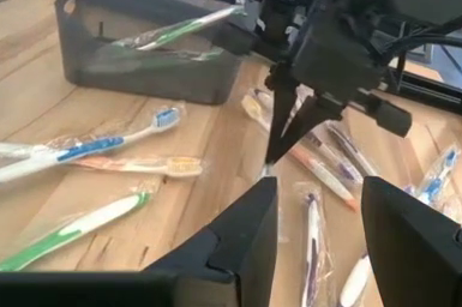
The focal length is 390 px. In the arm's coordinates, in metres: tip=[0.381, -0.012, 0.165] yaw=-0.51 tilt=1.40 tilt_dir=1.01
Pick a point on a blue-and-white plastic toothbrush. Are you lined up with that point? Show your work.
Blue-and-white plastic toothbrush: pixel (166, 118)
Spot straight below the gripper: below the picture
Offset right in the picture ≈ -0.097 m
Offset up in the picture ≈ 0.247 m
Picture right, in the arm's axes = (cos(yaw), sin(yaw)) = (cos(-0.51), sin(-0.51)) = (0.873, -0.488)
Picture up, in the arm's axes = (-sin(yaw), cos(yaw)) = (0.488, 0.873)
Move = offset right · picture right + offset up · picture up = -0.097 · (0.873, -0.488) + 0.247 · (0.488, 0.873) = (0.036, 0.263) m
New position = tip + move = (0.381, -0.012) + (0.036, 0.263) = (0.417, 0.251) m
Distance to move = √(0.036² + 0.263²) = 0.265 m
Lined up (within 0.02 m)? 0.265 ≥ 0.02, so no
